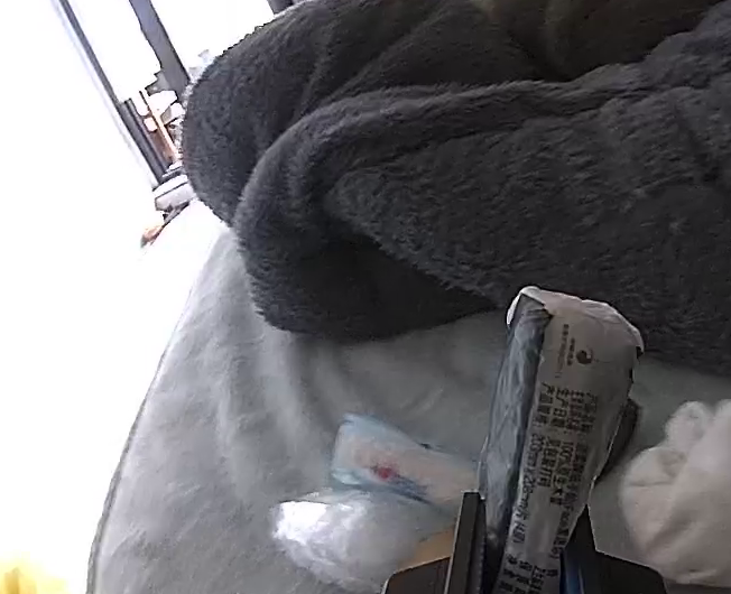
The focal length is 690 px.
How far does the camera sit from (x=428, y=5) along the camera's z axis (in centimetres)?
41.0

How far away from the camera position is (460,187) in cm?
28.8

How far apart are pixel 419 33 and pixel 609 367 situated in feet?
1.147

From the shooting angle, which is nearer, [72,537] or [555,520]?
[555,520]

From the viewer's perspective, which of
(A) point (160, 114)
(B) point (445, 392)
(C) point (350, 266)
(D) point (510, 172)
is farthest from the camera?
(A) point (160, 114)

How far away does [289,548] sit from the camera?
0.251 metres

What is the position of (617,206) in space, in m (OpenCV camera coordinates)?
(0.098, -0.036, 0.257)

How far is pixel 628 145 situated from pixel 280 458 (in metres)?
0.214

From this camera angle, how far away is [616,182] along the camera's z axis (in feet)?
0.853

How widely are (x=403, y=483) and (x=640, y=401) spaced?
119 millimetres

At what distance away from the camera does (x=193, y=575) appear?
0.285 m

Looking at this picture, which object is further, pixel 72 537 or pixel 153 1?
pixel 153 1

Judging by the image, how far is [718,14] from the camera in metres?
0.304

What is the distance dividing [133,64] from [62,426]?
1370 millimetres

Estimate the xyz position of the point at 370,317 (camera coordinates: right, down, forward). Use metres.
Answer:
(0.003, 0.011, 0.379)

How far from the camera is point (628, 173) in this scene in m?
0.258

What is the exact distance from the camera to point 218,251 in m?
0.610
